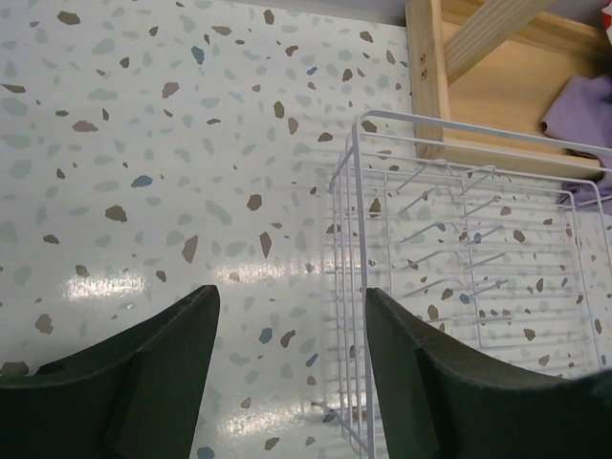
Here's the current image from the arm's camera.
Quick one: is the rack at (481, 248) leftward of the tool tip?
No
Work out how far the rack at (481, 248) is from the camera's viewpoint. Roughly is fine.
Roughly 47 cm from the viewpoint.
